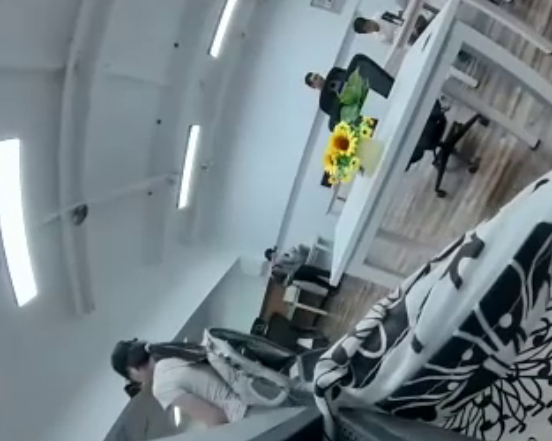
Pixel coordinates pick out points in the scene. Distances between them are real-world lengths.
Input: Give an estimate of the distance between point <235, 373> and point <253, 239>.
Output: Straight line: 464.6 cm.
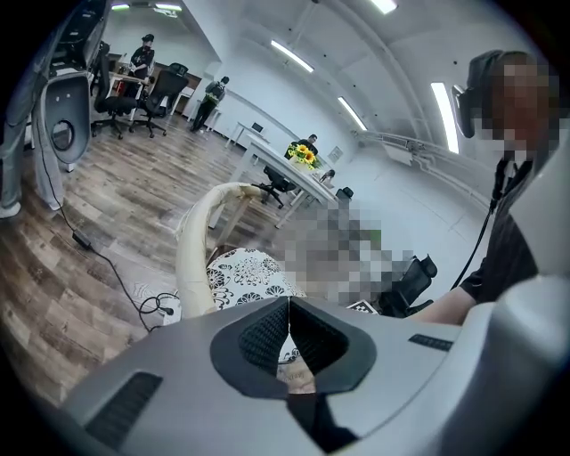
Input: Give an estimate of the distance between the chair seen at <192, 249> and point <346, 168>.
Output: Straight line: 580.4 cm.
